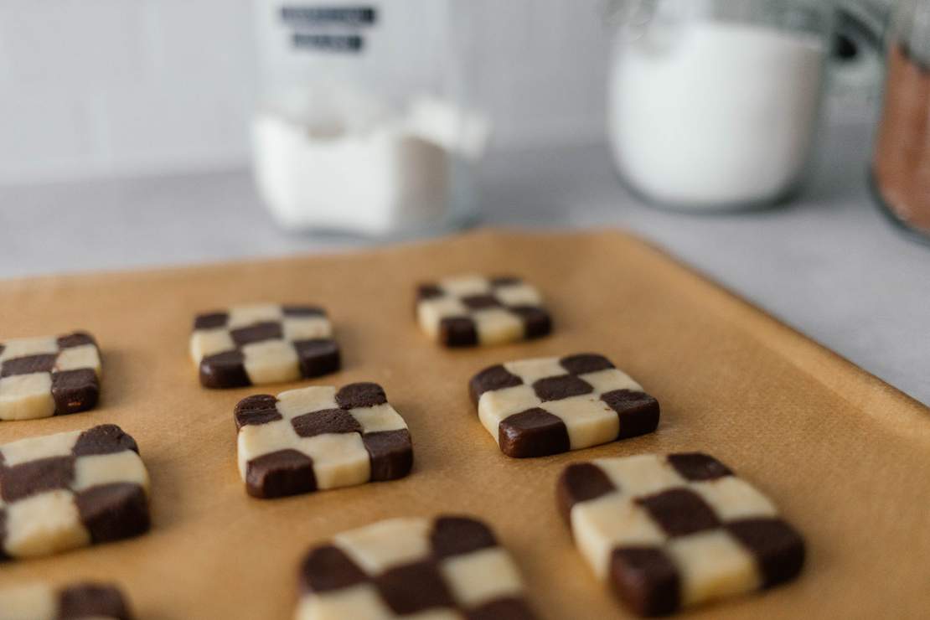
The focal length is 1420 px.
A ruler laid along the checkerboard cookie at pixel (560, 405) would read about 5.2 cm.
In camera coordinates, the checkerboard cookie at pixel (560, 405) has a depth of 39.4 cm.
